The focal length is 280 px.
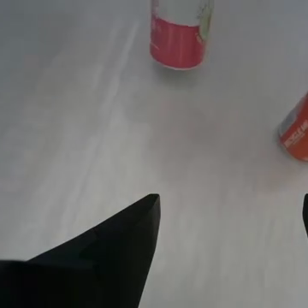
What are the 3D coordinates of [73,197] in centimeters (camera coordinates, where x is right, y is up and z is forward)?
(-7.5, -4.2, 28.4)

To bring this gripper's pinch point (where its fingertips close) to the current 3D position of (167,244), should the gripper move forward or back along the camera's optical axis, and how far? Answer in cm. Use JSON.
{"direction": "forward", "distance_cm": 16.0}

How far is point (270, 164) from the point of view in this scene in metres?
0.304

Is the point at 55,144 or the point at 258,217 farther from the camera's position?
the point at 55,144

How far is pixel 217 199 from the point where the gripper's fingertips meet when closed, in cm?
18.6

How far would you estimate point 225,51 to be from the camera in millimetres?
375

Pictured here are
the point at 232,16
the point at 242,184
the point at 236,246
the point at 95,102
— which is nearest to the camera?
the point at 236,246

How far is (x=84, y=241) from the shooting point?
71mm

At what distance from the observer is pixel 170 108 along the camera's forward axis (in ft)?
1.085

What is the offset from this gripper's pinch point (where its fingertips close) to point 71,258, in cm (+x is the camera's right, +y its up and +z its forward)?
(-4.7, -0.2, -4.3)

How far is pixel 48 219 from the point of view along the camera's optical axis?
0.274 m

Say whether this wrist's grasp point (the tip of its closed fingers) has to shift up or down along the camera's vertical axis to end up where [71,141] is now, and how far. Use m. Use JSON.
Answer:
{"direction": "up", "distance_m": 0.033}

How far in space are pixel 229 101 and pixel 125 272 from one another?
0.298m

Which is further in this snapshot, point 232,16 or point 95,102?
point 232,16

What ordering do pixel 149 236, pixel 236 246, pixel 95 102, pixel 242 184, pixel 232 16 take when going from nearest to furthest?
pixel 149 236 < pixel 236 246 < pixel 242 184 < pixel 95 102 < pixel 232 16

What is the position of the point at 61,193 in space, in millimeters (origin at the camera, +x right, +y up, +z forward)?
(-87, -38, 285)

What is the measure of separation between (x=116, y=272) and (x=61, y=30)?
370 mm

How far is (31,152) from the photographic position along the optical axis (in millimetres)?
303

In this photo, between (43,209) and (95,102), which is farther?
(95,102)

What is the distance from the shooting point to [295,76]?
363 mm

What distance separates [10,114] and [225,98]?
0.790 ft

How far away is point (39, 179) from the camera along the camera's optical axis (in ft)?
0.953

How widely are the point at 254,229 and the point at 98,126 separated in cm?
19.9

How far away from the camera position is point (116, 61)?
35.7 cm

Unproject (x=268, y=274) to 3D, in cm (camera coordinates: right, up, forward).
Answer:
(11.2, -11.8, 25.4)

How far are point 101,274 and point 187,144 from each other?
10.05 inches

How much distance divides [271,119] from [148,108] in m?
0.153
